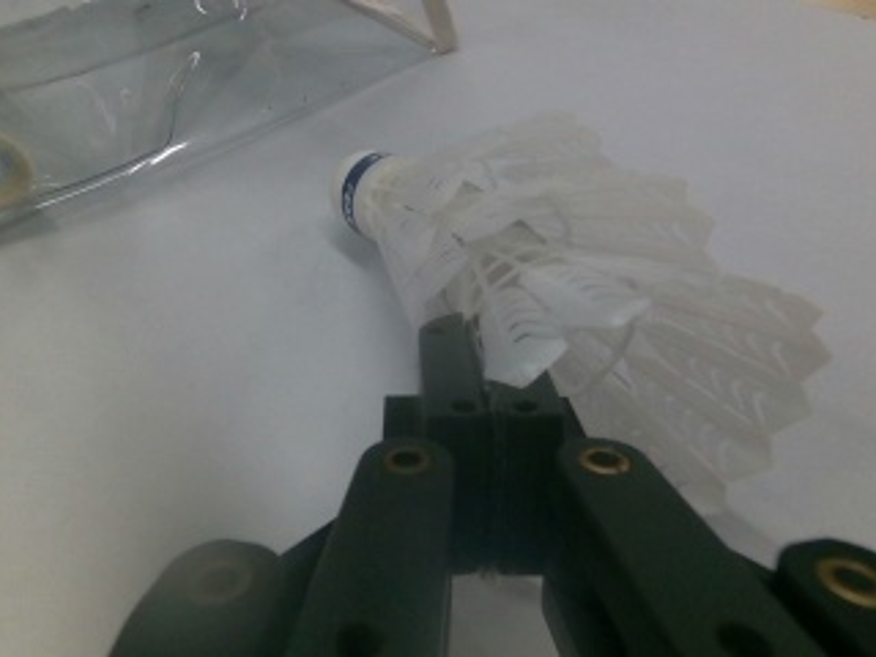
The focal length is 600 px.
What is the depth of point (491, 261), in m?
0.120
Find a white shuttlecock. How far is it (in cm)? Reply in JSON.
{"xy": [537, 239], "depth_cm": 12.7}
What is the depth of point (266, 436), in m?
0.143
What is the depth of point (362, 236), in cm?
18.5
